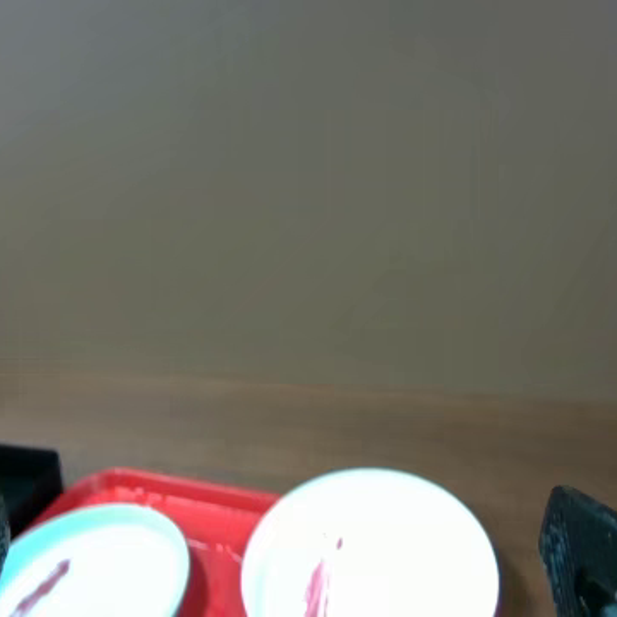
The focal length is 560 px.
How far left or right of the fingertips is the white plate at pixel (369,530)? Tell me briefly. Maybe 7.6 centimetres right.
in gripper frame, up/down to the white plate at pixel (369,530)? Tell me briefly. 28.5 centimetres down relative to the gripper axis.
